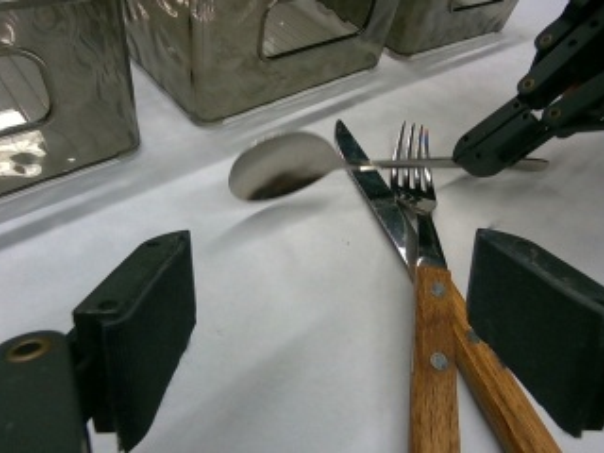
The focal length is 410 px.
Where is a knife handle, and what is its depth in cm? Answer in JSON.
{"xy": [435, 402], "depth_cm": 13.3}
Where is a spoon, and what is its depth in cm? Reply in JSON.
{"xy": [289, 172], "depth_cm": 17.9}
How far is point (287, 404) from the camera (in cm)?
13.9
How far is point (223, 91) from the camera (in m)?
0.209
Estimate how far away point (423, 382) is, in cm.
13.6
